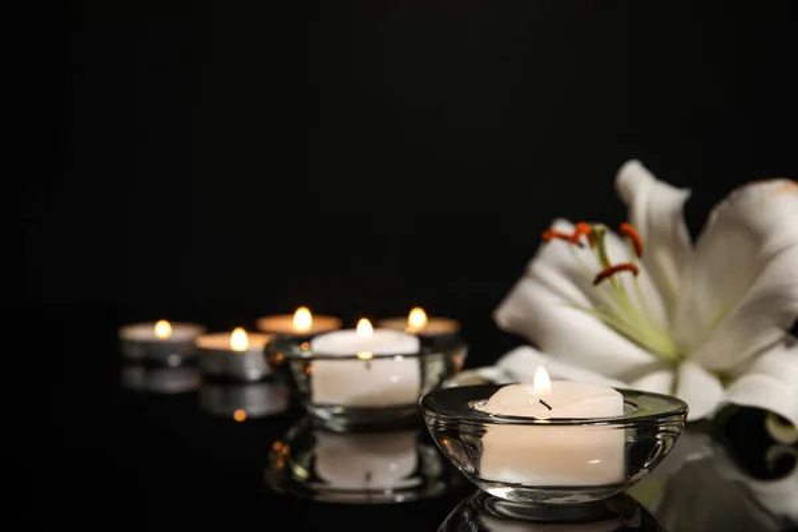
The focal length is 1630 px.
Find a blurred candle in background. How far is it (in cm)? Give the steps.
Pixel: (366, 367)
Endpoints: (310, 367), (419, 367)
Size in pixels = 419 − 310 = 109 px
True size ≈ 3.9 cm
Distance from the camera = focal length × true size / size in pixels = 1630 × 3.9 / 109 = 58.3 cm
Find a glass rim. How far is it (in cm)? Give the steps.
Pixel: (478, 394)
Endpoints: (419, 402), (688, 410)
Size in pixels = √((688 − 419)² + (410 − 402)²) = 269 px
True size ≈ 7.7 cm
Distance from the camera = focal length × true size / size in pixels = 1630 × 7.7 / 269 = 46.7 cm
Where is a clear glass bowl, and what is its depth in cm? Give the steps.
Pixel: (553, 446)
Endpoints: (434, 438), (668, 448)
Size in pixels = √((668 − 434)² + (448 − 438)²) = 234 px
True size ≈ 6.4 cm
Distance from the camera = focal length × true size / size in pixels = 1630 × 6.4 / 234 = 44.6 cm
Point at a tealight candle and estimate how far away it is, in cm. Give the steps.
Pixel: (553, 440)
Endpoints: (483, 436), (624, 435)
Size in pixels = √((624 − 483)² + (436 − 435)²) = 141 px
True size ≈ 3.8 cm
Distance from the camera = focal length × true size / size in pixels = 1630 × 3.8 / 141 = 43.9 cm
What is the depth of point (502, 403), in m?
0.455
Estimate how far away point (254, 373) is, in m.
0.747
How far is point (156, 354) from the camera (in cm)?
81.7
